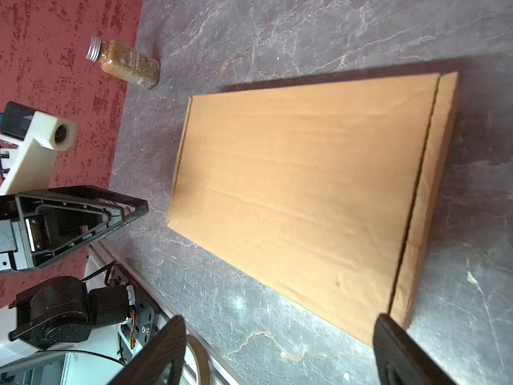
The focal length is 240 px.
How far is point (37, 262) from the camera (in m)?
0.216
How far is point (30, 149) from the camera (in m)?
0.237
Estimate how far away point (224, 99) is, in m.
0.265
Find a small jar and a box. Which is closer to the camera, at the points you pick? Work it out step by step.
Small jar: pixel (124, 62), depth ≈ 44.7 cm
Box: pixel (310, 168), depth ≈ 18.9 cm
Compare the depths: 18.9 < 44.7
Closer to the camera: box
